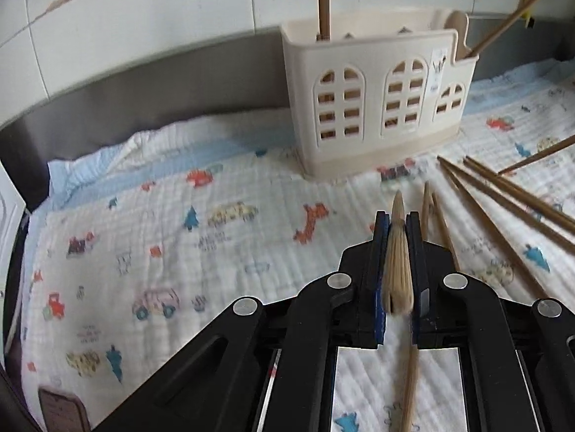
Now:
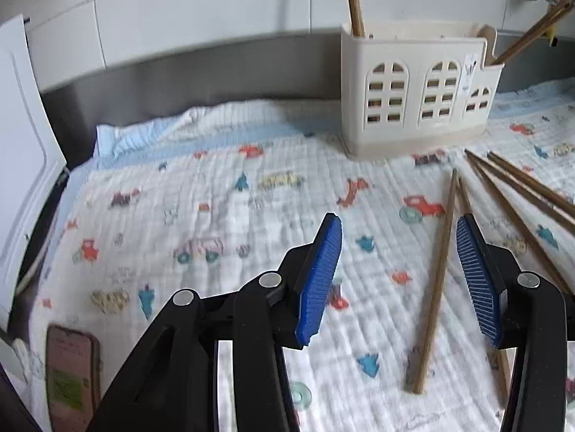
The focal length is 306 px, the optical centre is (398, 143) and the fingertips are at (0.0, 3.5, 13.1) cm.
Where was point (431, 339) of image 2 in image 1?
[412, 392]
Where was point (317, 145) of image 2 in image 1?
[269, 165]
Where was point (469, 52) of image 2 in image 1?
[437, 47]
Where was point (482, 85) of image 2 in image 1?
[453, 83]
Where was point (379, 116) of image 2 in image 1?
[334, 131]
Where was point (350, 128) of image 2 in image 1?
[303, 145]
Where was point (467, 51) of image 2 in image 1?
[434, 46]
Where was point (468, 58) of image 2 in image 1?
[435, 54]
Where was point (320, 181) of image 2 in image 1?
[274, 210]
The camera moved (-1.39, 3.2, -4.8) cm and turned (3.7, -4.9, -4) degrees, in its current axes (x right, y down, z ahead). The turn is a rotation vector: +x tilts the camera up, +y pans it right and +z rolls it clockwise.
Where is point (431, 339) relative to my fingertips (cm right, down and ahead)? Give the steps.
In image 1: (412, 392)
Lens distortion: too large to triangulate
Depth by eye ≈ 18.4 cm
Right of the camera ≈ 2.3 cm
Down from the camera ≈ 13.9 cm
From the fingertips = (right, down, depth) - fingertips = (2.3, 13.9, 18.4) - (0.0, 3.5, 13.1) = (2.3, 10.4, 5.3) cm
Between the fingers? no
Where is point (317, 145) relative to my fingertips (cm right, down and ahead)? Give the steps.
In image 1: (269, 165)
Lens distortion: small
Corrected for the turn = (269, 165) rotated by (-3.7, 4.9, 4) degrees = (296, 176)
Shift in y = 176 - 145 = 31 px
Pixels from centre = 176 - 143 = 33 px
Depth = (focal length × move down - pixels from centre × move ahead) / shift = (306 × 3.2 - 33 × (-4.8)) / 31 = (979.2 - (-158.4)) / 31 = 1137.6 / 31 = 36.7 cm
Right of the camera ≈ -10.0 cm
Down from the camera ≈ 0.2 cm
From the fingertips = (right, down, depth) - fingertips = (-10.0, 0.2, 36.7) - (0.0, 3.5, 13.1) = (-10.0, -3.3, 23.6) cm
Between the fingers? no
